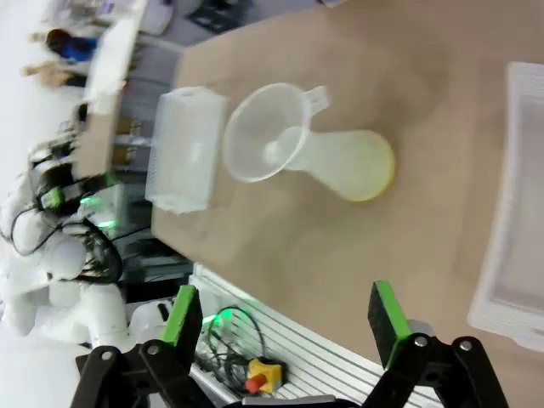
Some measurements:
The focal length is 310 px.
- the surface at x=42, y=320 observed depth (meters): 0.668
- the surface at x=48, y=59 observed depth (meters): 3.052
- viewer distance to the surface at x=160, y=32 (meters): 3.054
- measured depth of the surface at x=492, y=42 (meters): 0.297
